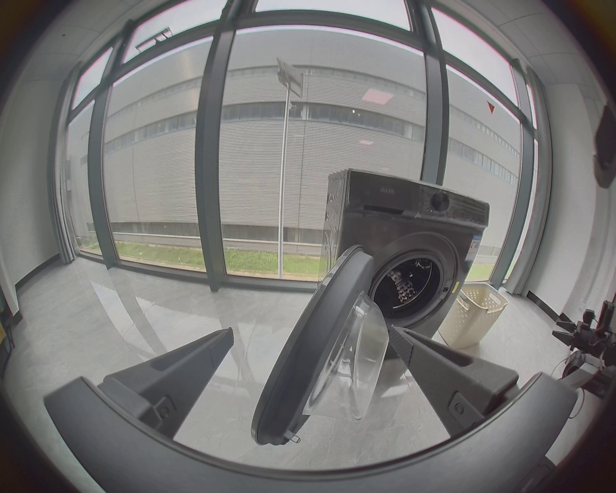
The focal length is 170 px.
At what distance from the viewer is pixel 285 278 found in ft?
4.211

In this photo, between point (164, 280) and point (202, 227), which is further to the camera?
point (164, 280)

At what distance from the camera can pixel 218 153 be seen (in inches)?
36.45

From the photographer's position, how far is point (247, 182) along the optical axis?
101.7 cm

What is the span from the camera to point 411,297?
0.659 meters

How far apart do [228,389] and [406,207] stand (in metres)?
0.959

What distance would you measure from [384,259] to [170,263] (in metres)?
1.642

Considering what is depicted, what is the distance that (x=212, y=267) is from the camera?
107.8 centimetres

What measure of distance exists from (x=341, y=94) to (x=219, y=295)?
1.603m

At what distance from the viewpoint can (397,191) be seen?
0.404m

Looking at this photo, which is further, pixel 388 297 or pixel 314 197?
pixel 314 197

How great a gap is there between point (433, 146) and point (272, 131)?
3.459 feet

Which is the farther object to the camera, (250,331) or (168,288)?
(168,288)

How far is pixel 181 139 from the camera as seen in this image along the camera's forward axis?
860 millimetres

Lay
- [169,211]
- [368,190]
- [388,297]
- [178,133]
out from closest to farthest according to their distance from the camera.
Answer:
[368,190]
[388,297]
[178,133]
[169,211]

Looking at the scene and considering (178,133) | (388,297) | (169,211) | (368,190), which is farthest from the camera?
(169,211)

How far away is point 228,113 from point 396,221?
3.797ft

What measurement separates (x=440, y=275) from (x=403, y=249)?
0.741ft

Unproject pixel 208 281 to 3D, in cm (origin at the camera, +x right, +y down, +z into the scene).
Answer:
(-73.5, 26.7, 112.3)

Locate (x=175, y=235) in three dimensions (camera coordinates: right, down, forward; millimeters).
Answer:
(-1065, -88, 1132)

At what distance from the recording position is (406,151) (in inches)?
36.81

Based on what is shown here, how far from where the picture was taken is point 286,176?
3.301 feet

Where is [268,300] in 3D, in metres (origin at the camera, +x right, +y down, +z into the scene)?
(-0.274, 0.390, 1.133)
